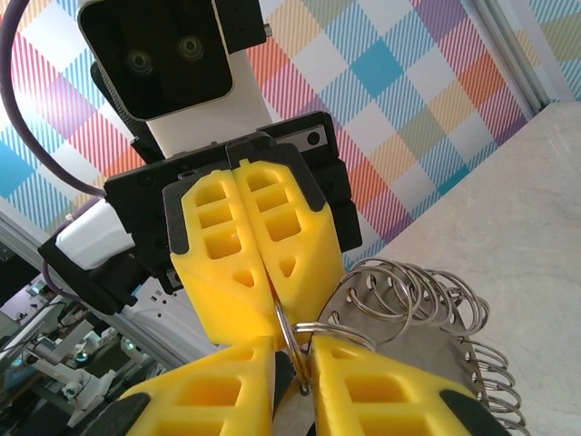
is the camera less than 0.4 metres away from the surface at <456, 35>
No.

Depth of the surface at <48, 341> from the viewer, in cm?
Around 84.2 centimetres.

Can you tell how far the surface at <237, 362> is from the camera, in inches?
The depth is 3.0 inches.

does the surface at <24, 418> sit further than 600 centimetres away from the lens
No.

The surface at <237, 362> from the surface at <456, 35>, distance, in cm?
Looks like 87.7 centimetres.

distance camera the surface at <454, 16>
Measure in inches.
About 29.1 inches.

